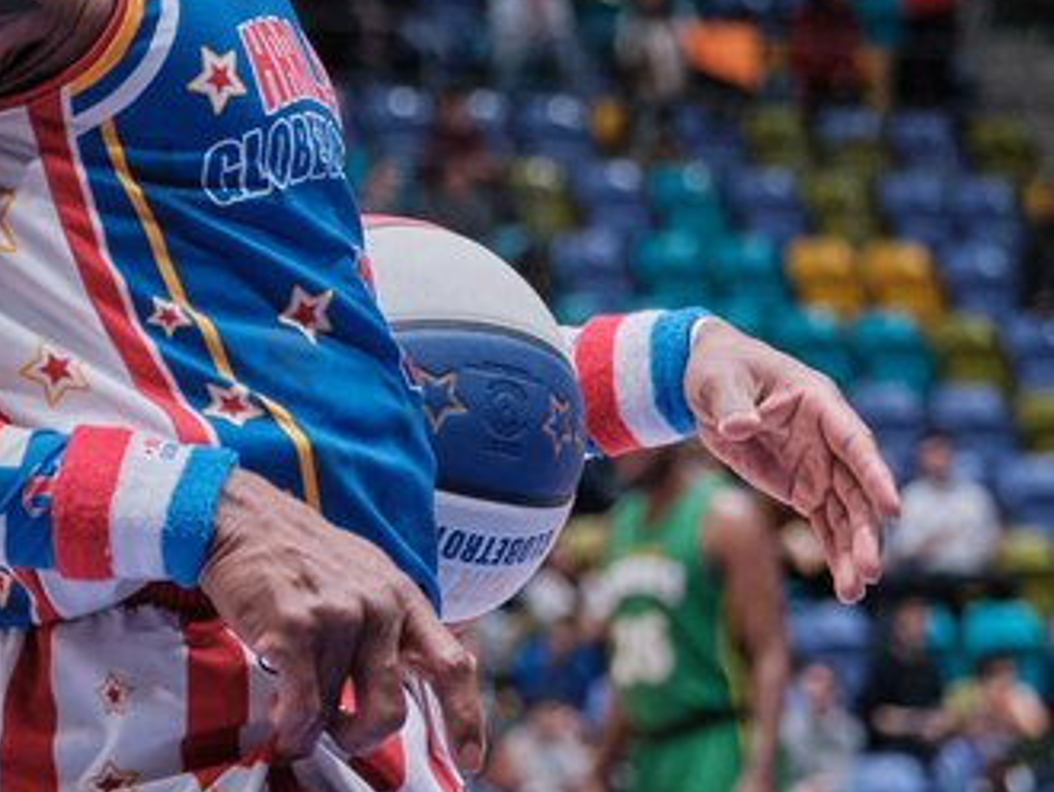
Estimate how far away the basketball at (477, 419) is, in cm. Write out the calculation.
Opposite edges: (401, 216), (485, 617)
Actual size ≈ 30.3 cm
Apparent size = √((485 − 401)² + (617 − 216)²) = 410 px
Focal length ≈ 4180 px
Depth = focal length × actual size / apparent size = 4180 × 30.3 / 410 = 308.9 cm
